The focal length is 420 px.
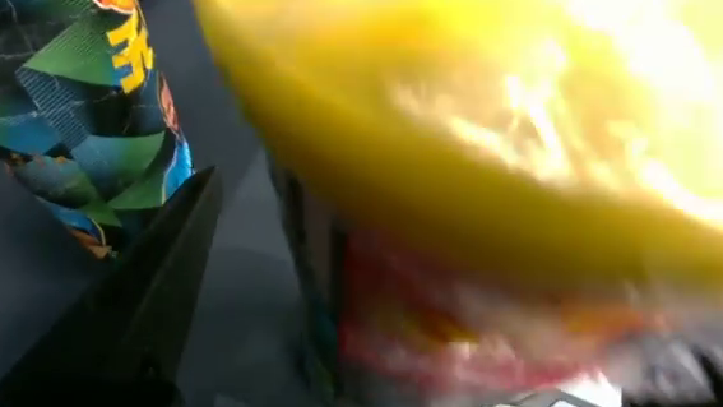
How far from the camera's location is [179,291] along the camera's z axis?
0.096 m

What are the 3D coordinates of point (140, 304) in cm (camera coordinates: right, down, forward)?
(-4.1, 1.9, 7.9)

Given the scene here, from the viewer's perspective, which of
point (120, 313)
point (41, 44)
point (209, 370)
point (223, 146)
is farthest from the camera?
point (223, 146)

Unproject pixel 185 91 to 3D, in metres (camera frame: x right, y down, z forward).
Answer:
(-0.132, -0.084, 0.313)

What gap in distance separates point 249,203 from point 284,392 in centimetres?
11.2

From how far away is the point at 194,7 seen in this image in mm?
372

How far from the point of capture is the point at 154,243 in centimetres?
9.3

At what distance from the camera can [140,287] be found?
3.22 inches

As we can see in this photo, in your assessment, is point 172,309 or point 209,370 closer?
point 172,309

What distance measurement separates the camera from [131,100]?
14.9 centimetres

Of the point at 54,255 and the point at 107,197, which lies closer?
the point at 107,197

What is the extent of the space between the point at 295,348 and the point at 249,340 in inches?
0.95

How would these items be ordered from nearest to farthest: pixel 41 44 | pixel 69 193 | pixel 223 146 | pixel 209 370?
1. pixel 41 44
2. pixel 69 193
3. pixel 209 370
4. pixel 223 146

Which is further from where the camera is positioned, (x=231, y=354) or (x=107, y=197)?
(x=231, y=354)

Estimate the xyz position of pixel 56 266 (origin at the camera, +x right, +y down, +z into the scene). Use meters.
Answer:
(-0.168, 0.034, 0.230)

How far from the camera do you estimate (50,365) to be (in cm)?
6.6

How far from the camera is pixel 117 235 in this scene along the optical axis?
19.1 cm

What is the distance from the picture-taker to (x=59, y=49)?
0.125 meters

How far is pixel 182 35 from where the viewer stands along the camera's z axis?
34.9 centimetres

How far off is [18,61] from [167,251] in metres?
0.085

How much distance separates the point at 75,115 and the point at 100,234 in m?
0.069
